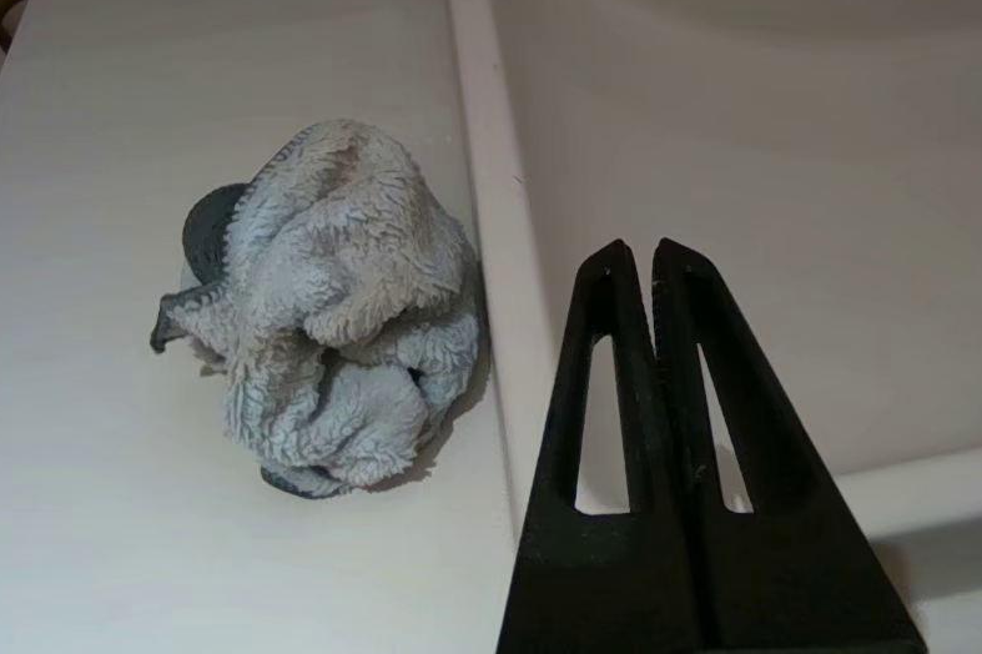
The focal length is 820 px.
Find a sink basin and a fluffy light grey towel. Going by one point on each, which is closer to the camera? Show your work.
Sink basin: pixel (763, 21), depth ≈ 42.2 cm
Fluffy light grey towel: pixel (330, 321), depth ≈ 21.5 cm
Depths: 21.5 < 42.2
Answer: fluffy light grey towel
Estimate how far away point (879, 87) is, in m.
0.405
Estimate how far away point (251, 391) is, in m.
0.212
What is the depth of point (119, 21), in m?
0.417
